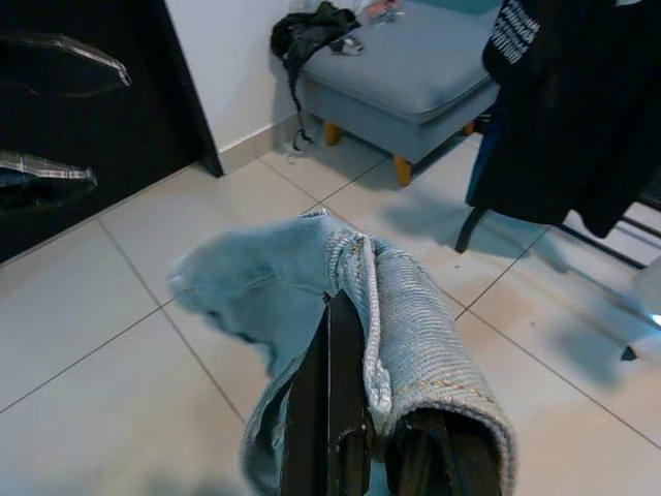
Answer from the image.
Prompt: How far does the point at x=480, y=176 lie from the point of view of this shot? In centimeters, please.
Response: 91.1 centimeters

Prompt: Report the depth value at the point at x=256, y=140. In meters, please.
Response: 1.432 meters

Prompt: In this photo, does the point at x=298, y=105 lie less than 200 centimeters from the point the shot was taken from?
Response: yes

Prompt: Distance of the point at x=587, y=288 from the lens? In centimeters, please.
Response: 99.3 centimeters

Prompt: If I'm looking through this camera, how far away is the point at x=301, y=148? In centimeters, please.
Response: 148.6 centimeters

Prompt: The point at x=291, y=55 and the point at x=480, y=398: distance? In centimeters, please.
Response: 128.0 centimeters

